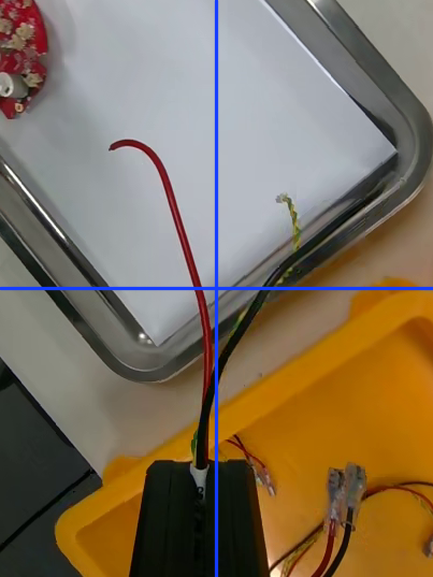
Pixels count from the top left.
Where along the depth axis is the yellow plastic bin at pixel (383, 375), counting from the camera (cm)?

About 29.9 cm.

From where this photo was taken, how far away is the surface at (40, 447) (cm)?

About 119.6 cm.

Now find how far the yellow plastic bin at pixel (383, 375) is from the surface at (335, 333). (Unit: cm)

About 9.0 cm.

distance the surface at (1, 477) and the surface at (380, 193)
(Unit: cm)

About 137.9 cm.

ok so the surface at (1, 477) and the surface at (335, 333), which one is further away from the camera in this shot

The surface at (1, 477).

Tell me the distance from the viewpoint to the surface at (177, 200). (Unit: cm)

About 29.5 cm.

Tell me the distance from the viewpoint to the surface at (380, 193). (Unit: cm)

About 24.9 cm.

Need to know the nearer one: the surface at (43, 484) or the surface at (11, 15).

The surface at (11, 15).

